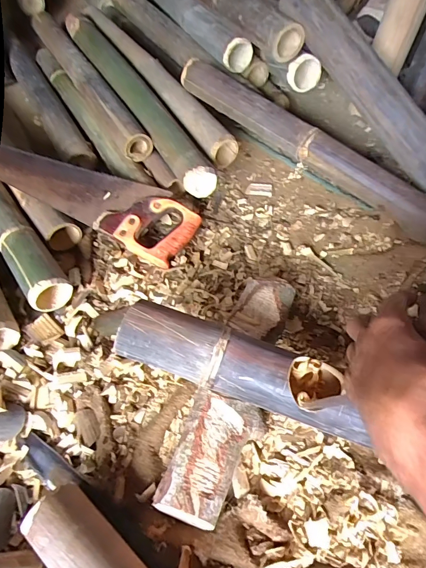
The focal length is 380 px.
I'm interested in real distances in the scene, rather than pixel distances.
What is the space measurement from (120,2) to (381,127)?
818 millimetres

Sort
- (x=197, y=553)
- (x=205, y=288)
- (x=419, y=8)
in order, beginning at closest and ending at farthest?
1. (x=197, y=553)
2. (x=205, y=288)
3. (x=419, y=8)

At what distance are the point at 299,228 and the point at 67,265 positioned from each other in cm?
41.2

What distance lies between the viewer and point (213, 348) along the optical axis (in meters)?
0.43

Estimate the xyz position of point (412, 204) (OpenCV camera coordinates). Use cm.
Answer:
(32.2, -12.8, 61.5)

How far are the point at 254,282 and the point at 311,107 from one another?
1.778 ft

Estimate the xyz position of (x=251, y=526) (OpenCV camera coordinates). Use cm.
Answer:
(4.4, 27.6, 43.3)

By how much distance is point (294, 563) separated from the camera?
410 millimetres

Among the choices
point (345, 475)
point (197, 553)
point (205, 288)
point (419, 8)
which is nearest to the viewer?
point (197, 553)

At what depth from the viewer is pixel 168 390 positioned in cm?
52.5

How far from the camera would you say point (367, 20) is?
2.961ft

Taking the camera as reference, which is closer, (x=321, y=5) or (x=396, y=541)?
(x=396, y=541)

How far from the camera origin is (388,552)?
415mm

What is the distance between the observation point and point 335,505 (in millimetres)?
437

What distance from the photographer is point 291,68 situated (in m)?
0.73

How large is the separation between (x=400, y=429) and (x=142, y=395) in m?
0.35

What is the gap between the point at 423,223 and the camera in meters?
0.63

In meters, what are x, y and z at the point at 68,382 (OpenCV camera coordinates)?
(-0.196, 0.133, 0.516)

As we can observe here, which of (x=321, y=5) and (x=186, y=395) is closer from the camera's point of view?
(x=186, y=395)

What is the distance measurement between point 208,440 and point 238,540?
0.362 feet

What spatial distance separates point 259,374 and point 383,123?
1.665ft

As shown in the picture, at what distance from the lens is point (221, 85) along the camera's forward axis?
27.67 inches

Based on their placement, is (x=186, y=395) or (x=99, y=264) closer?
(x=186, y=395)
